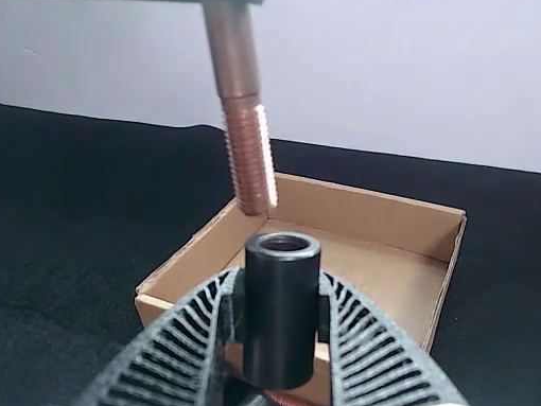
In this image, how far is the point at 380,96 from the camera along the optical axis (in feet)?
1.556

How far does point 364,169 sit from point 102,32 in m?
0.333

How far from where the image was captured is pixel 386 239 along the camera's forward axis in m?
0.371

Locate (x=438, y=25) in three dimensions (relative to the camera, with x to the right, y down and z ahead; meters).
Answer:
(0.149, -0.157, 0.422)

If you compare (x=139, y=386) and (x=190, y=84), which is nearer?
(x=139, y=386)

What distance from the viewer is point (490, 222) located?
396 millimetres

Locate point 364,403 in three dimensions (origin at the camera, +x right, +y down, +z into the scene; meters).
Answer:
(0.016, 0.034, 0.081)

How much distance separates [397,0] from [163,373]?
1.369ft

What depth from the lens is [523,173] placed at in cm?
46.0

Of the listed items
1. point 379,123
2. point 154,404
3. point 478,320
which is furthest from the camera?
point 379,123

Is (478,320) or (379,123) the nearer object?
(478,320)

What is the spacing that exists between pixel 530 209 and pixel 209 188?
300mm

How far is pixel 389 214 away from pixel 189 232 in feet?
0.576

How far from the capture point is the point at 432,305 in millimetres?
317

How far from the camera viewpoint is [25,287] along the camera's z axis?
15.07 inches

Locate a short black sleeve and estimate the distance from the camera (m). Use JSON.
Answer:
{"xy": [280, 314], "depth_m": 0.119}

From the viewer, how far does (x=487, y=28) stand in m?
0.410

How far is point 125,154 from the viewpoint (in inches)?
23.01
